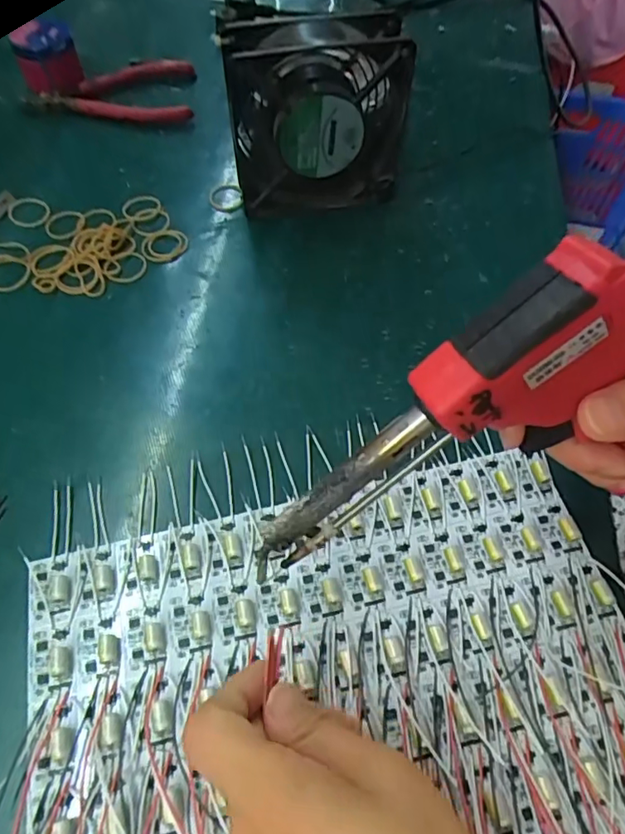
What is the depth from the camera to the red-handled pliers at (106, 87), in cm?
48.2
